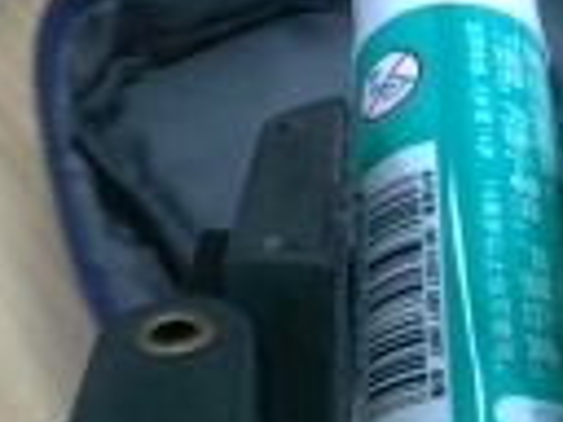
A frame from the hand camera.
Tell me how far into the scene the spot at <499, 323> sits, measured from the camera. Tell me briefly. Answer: In this image, the depth of the spot at <499, 323> is roughly 81 millimetres.
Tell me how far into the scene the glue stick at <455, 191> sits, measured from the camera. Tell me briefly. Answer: In this image, the depth of the glue stick at <455, 191> is roughly 88 millimetres.
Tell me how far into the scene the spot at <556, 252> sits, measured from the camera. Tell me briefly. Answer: In this image, the depth of the spot at <556, 252> is roughly 87 millimetres.
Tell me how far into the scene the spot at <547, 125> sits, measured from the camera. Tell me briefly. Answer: In this image, the depth of the spot at <547, 125> is roughly 96 millimetres.
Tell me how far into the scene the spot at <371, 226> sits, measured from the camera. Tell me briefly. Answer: In this image, the depth of the spot at <371, 226> is roughly 92 millimetres.
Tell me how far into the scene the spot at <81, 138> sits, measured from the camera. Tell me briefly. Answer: In this image, the depth of the spot at <81, 138> is roughly 215 millimetres.
